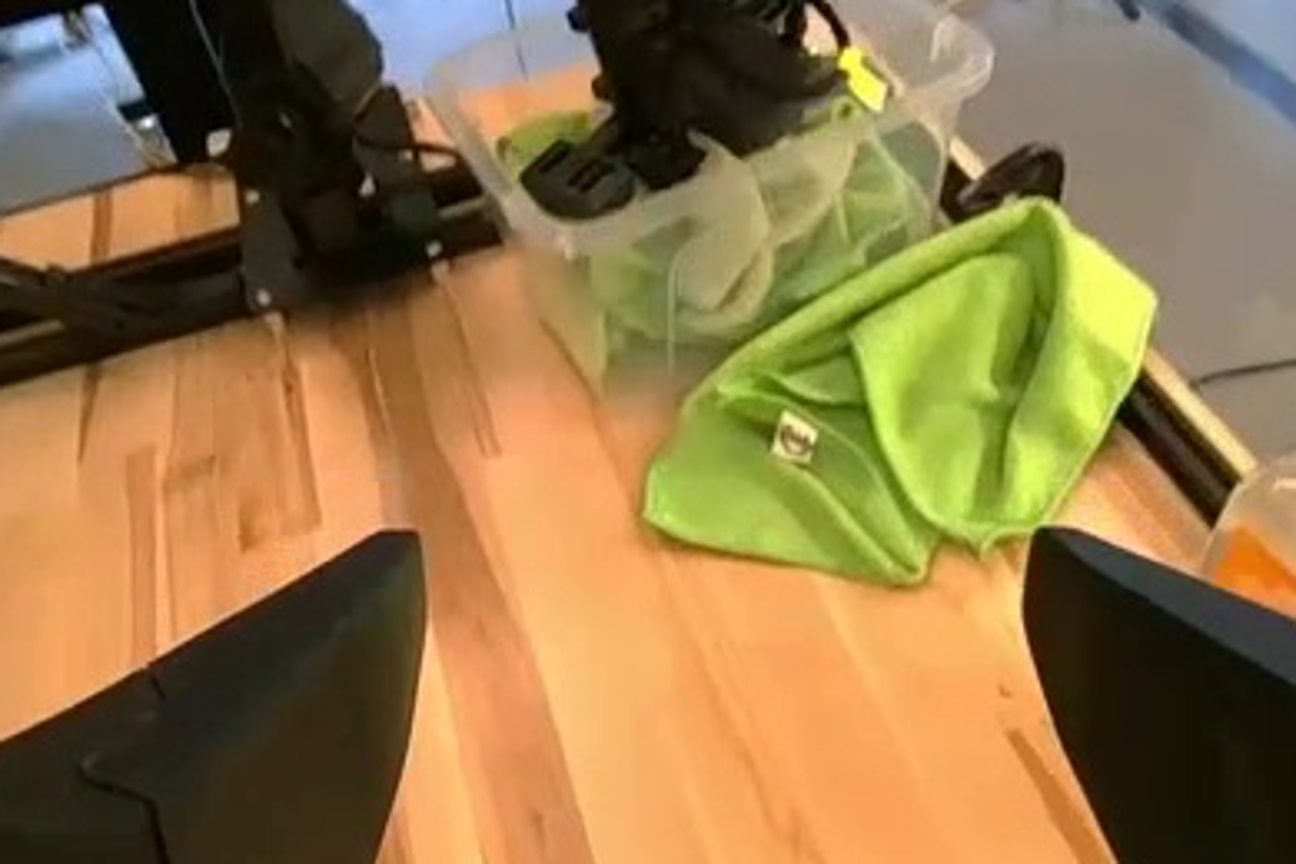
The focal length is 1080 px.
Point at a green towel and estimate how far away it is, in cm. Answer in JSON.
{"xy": [895, 427], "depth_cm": 54.1}
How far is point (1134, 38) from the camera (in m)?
2.301
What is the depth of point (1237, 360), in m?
1.677
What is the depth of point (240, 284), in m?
0.674
